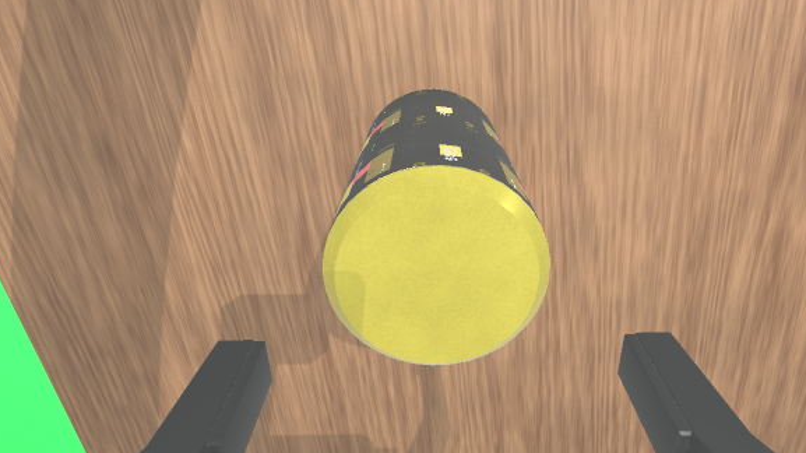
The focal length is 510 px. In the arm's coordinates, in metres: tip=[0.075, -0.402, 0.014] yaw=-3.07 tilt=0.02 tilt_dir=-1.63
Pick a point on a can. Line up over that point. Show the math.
Can: pixel (435, 236)
Where the gripper would land: (440, 271)
Offset right in the picture: about -0.001 m
Offset up in the picture: about 0.011 m
Picture right, in the arm's axes = (cos(yaw), sin(yaw)) = (cos(-3.07), sin(-3.07)) = (-0.997, -0.072)
Picture up, in the arm's axes = (-sin(yaw), cos(yaw)) = (0.072, -0.997)
Move = offset right * picture right + offset up * picture up = -0.001 * (-0.997, -0.072) + 0.011 * (0.072, -0.997) = (0.002, -0.011) m
Goal = tip + move = (0.075, -0.402) + (0.002, -0.011) = (0.077, -0.413) m
Distance to move = sqrt(0.002^2 + (-0.011)^2) = 0.011 m
Lined up before the move (within 0.02 m)? 0.011 < 0.02, so yes
